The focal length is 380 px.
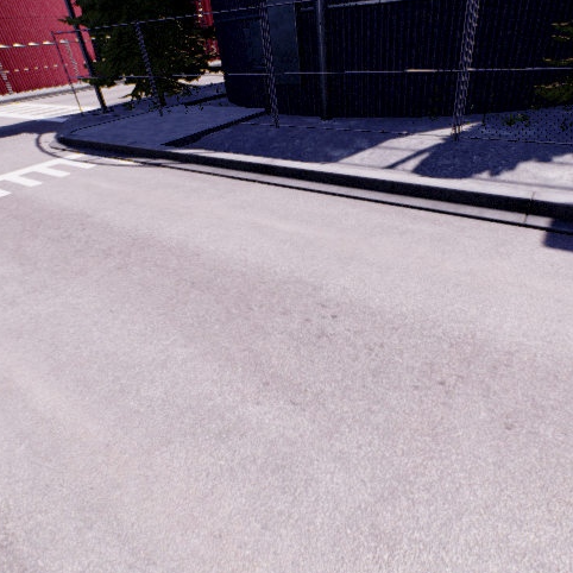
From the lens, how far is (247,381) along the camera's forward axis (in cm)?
354

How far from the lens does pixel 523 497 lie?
245 cm

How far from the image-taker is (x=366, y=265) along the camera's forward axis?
4.87 m

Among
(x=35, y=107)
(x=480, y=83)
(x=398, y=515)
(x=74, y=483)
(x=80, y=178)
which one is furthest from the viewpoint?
(x=35, y=107)

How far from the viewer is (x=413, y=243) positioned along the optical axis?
5.20 m

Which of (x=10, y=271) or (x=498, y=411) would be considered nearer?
(x=498, y=411)

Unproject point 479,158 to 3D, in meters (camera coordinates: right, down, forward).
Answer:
(4.16, -2.76, 7.78)

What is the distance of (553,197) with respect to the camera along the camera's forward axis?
5.25 metres

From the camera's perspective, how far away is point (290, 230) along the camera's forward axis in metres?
5.93

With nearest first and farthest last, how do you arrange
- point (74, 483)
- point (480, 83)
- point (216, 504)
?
point (216, 504)
point (74, 483)
point (480, 83)

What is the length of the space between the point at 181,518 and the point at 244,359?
1418mm

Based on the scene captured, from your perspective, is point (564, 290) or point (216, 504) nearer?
point (216, 504)

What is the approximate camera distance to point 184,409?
3.36 meters

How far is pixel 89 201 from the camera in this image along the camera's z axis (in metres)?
7.93

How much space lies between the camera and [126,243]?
6157mm

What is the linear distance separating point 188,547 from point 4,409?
89.4 inches

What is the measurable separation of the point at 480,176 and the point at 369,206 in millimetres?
2868

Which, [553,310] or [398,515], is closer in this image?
[398,515]

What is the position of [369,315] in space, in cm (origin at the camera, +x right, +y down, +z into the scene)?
(90, 30, 407)

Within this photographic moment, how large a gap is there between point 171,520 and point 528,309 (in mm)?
3727

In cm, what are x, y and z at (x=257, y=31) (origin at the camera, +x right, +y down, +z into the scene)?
(-90, -818, 1178)

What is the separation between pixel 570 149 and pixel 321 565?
878 centimetres

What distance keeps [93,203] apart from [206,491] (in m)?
6.77
